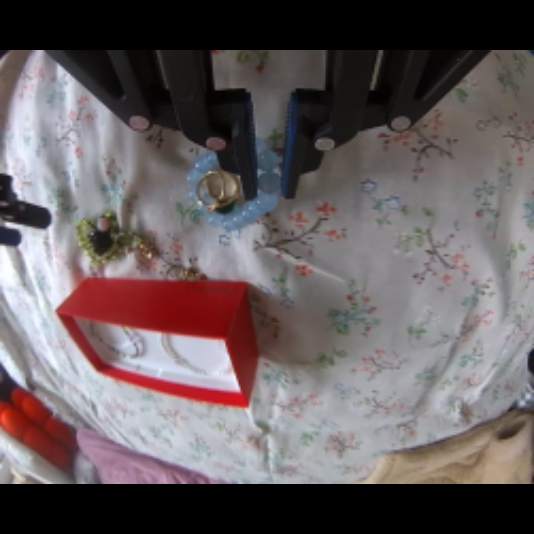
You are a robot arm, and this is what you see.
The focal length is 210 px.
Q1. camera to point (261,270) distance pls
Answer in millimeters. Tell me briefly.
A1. 171 mm or so.

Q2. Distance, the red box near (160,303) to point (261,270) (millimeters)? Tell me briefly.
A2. 79 mm or so.

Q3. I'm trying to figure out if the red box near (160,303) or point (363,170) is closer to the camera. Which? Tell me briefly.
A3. Point (363,170).

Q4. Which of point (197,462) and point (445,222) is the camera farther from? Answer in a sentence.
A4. The farther one is point (197,462).

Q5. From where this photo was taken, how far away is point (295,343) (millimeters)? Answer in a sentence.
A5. The depth is 199 mm.

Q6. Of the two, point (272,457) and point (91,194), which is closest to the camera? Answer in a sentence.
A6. It's point (91,194).

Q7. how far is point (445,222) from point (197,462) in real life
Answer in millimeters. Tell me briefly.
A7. Straight line: 524 mm.

